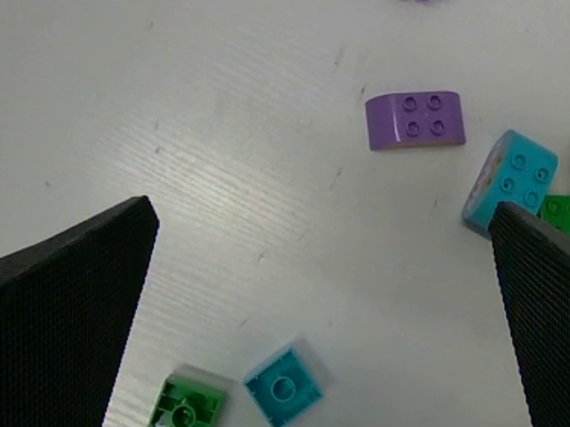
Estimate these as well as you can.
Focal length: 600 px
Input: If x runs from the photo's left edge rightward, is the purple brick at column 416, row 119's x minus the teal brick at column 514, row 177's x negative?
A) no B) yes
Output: B) yes
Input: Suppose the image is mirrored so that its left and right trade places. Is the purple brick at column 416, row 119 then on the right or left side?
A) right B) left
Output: B) left
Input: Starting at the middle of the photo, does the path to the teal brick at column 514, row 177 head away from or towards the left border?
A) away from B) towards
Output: A) away from
